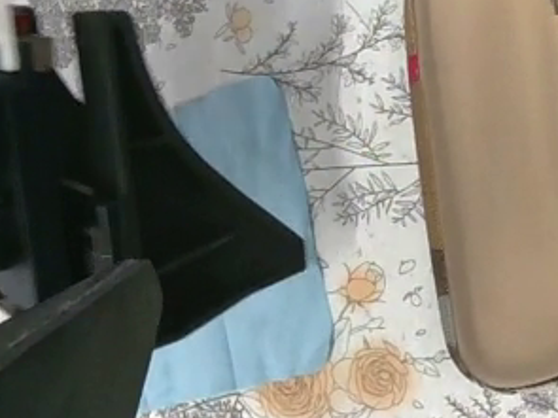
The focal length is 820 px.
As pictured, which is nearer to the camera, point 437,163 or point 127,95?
point 127,95

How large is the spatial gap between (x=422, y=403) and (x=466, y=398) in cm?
1.9

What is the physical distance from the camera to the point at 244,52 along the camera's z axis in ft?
1.238

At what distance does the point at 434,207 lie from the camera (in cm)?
28.0

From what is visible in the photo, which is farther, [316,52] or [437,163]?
[316,52]

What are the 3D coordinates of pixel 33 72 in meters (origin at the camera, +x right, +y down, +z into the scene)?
(-0.065, -0.037, 0.230)

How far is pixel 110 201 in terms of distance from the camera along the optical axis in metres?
0.234

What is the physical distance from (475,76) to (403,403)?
0.460ft

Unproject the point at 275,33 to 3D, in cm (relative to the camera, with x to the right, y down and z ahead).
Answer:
(-0.1, -7.9, 36.9)

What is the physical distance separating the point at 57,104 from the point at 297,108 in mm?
145

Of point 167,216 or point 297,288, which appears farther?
point 297,288

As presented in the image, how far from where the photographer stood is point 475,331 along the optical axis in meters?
0.279

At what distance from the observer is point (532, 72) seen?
0.970ft

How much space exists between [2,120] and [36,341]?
133 mm

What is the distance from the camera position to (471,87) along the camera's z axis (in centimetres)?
28.4

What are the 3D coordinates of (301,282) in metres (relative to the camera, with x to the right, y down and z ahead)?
(0.011, 0.032, 0.362)

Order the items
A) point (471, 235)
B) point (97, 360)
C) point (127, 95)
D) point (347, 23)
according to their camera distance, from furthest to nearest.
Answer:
point (347, 23) → point (471, 235) → point (127, 95) → point (97, 360)

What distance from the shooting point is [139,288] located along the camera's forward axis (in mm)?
145

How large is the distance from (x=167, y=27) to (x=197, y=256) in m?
0.167

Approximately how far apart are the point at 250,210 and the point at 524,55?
0.383 feet

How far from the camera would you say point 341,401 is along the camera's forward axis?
354 millimetres

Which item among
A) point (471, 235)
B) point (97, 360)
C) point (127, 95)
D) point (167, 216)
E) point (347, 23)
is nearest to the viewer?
point (97, 360)

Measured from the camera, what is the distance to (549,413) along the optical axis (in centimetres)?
30.8
